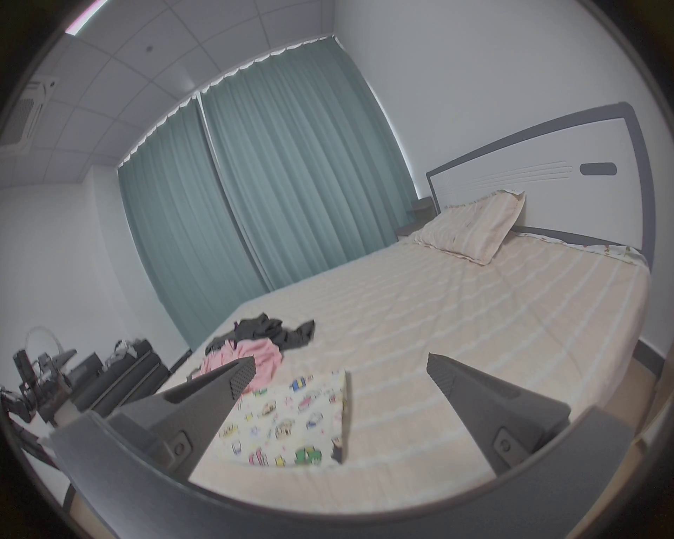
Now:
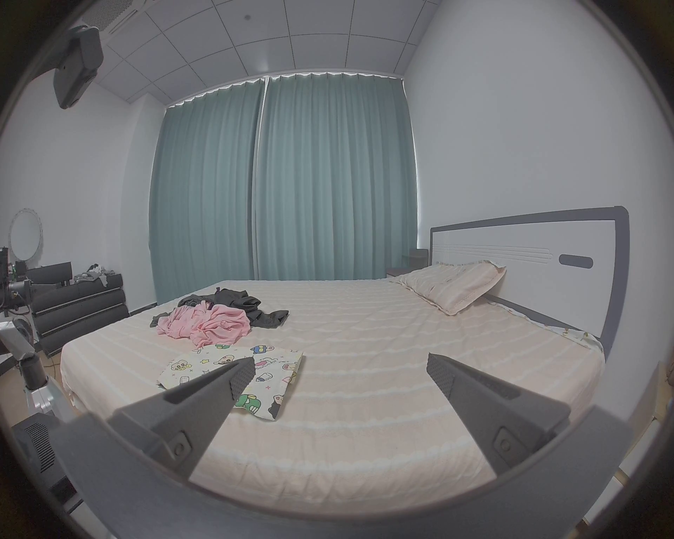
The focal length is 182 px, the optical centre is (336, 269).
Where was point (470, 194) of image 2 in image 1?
[456, 123]
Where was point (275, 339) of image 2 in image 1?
[311, 360]
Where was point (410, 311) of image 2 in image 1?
[440, 274]
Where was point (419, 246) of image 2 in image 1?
[420, 196]
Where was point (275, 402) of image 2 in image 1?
[335, 446]
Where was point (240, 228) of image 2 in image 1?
[236, 248]
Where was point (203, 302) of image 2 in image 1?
[227, 342]
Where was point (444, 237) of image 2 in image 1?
[444, 179]
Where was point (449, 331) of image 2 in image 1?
[492, 285]
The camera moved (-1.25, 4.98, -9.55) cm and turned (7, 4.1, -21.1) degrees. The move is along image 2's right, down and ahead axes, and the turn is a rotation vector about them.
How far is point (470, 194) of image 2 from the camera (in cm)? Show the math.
Same point in image 1: (456, 123)
Lens distortion: too large to triangulate
Depth: about 97.9 cm
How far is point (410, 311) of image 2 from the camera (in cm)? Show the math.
Same point in image 1: (440, 274)
Lens distortion: too large to triangulate
Depth: about 77.1 cm
